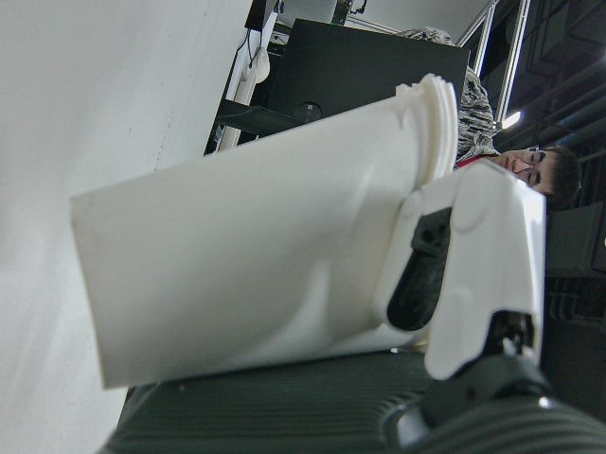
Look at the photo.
### hey which is further back, the spot at (448, 207) or the spot at (384, 258)
A. the spot at (384, 258) B. the spot at (448, 207)
A

### the spot at (162, 96) vs the spot at (190, 338), which is further away
A. the spot at (162, 96) B. the spot at (190, 338)
A

### Between the spot at (536, 259) and the spot at (226, 335), which is further from where the shot was taken?
A. the spot at (226, 335) B. the spot at (536, 259)
A

### What is the Euclidean distance between the spot at (190, 338) and the spot at (91, 376)?
A. 7.1 cm B. 21.6 cm C. 12.4 cm D. 4.1 cm
B

### Guess how far the spot at (91, 376) is from the lens.
A. 3.4 cm B. 15.0 cm C. 31.6 cm D. 7.1 cm
C

### Checking: how far is the spot at (536, 259) from the spot at (448, 207)?
A. 1.2 cm B. 2.5 cm C. 10.4 cm D. 5.1 cm
B

